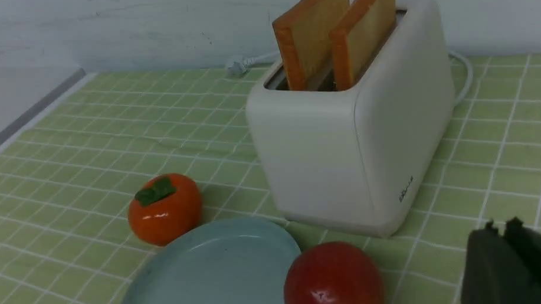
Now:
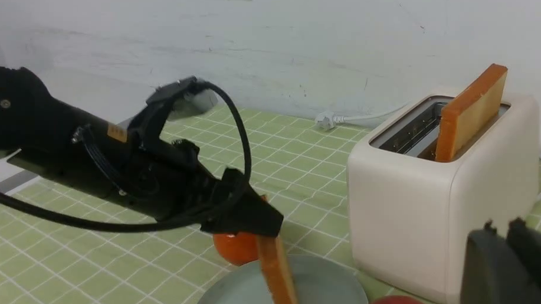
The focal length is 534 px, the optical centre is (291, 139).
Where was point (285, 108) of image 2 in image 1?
[194, 61]
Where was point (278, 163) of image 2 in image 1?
[193, 123]
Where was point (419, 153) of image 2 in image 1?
[320, 85]
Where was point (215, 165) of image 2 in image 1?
[127, 140]
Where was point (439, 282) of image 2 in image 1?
[368, 215]
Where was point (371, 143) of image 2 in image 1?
[267, 85]
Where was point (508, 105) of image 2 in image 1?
[404, 10]
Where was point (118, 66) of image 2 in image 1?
[8, 53]
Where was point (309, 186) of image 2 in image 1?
[229, 141]
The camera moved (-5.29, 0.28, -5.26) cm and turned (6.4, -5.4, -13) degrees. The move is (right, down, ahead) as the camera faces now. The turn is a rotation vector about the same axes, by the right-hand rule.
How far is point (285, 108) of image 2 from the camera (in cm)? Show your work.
In image 1: (194, 61)
Lens distortion: small
Corrected for the turn = (194, 61) rotated by (-6.4, 5.4, 13) degrees = (259, 108)
Parallax in x = 259 - 285 = -26 px
Pixels from centre = 259 - 291 = -32 px
Depth = (focal length * move right - pixels from centre * move ahead) / parallax = (534 * (-5.29) - (-32) * (-5.26)) / (-26) = (-2824.86 - 168.32) / (-26) = -2993.18 / (-26) = 115.1 cm
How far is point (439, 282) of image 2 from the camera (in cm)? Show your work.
In image 1: (368, 215)
Lens distortion: small
Corrected for the turn = (368, 215) rotated by (-6.4, 5.4, 13) degrees = (395, 301)
Parallax in x = 395 - 439 = -44 px
Pixels from centre = 395 - 291 = 104 px
Depth = (focal length * move right - pixels from centre * move ahead) / parallax = (534 * (-5.29) - 104 * (-5.26)) / (-44) = (-2824.86 - (-547.04)) / (-44) = -2277.82 / (-44) = 51.8 cm
